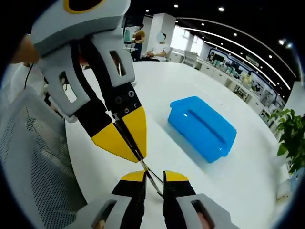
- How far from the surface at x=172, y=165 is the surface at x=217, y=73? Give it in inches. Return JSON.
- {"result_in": 103.2}
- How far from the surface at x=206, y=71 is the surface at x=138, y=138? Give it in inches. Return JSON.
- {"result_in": 108.9}
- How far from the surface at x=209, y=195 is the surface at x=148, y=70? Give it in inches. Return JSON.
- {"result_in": 24.6}
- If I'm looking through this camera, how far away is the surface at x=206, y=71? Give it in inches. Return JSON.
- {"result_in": 82.7}
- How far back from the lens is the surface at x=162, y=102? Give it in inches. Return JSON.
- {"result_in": 12.5}
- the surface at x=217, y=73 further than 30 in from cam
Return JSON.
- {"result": true}
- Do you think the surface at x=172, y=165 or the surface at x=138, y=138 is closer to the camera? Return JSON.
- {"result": "surface at x=138, y=138"}
